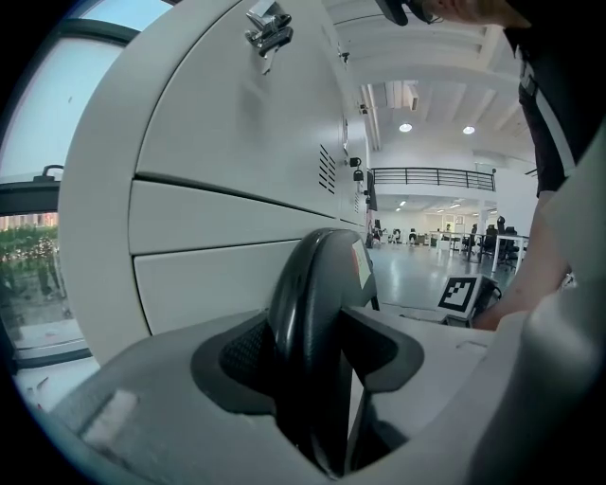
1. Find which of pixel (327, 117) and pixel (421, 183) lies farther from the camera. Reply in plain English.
The farther one is pixel (421, 183).
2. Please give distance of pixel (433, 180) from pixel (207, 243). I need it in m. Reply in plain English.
I'd say 7.742 m.
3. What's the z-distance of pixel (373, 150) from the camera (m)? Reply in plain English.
It's roughly 5.793 m from the lens.
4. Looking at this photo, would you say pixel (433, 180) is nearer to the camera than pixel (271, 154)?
no
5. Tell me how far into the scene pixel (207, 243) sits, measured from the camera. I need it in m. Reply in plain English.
About 0.061 m from the camera.
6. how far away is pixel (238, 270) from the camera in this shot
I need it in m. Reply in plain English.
I'd say 0.078 m.
